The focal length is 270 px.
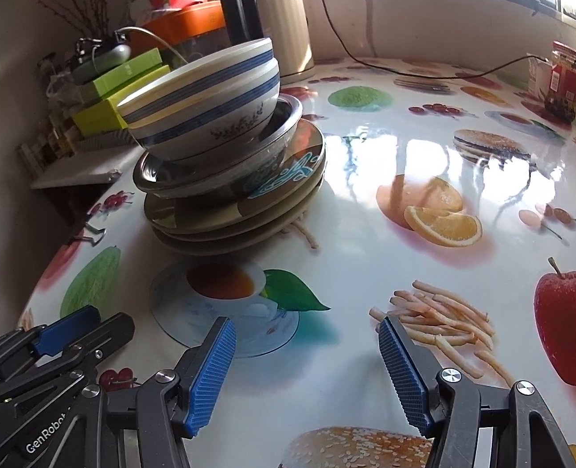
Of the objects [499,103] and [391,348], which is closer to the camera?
[391,348]

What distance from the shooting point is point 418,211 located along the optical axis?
16.9 cm

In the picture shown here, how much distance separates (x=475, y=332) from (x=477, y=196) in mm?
111

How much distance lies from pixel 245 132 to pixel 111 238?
0.596ft

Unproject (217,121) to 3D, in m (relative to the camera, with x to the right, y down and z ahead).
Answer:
(-0.038, -0.060, 0.134)

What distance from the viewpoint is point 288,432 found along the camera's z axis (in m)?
0.10

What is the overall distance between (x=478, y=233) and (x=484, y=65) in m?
0.56

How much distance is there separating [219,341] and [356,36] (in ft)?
2.19

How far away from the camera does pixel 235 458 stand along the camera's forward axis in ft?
0.30

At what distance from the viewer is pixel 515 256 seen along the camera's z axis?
0.418 ft

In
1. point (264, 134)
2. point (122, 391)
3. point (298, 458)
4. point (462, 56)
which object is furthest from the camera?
point (462, 56)

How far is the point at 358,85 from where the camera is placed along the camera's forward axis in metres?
0.36

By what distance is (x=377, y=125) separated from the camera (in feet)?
0.86

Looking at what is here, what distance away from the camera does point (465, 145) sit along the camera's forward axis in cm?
21.5

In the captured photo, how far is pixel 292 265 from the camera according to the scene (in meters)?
0.16

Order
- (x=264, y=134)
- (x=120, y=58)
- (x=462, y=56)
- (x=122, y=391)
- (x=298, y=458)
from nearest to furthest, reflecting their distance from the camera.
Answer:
(x=122, y=391)
(x=298, y=458)
(x=264, y=134)
(x=120, y=58)
(x=462, y=56)

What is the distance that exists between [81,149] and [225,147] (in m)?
0.66

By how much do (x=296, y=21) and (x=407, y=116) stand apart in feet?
0.91

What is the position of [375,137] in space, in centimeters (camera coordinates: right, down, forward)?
(8.4, -9.6, 24.6)

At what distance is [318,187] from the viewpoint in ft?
0.58

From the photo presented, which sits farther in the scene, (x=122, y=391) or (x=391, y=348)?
(x=391, y=348)

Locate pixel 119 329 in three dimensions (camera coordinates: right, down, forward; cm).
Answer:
(-10.3, 5.6, 13.5)
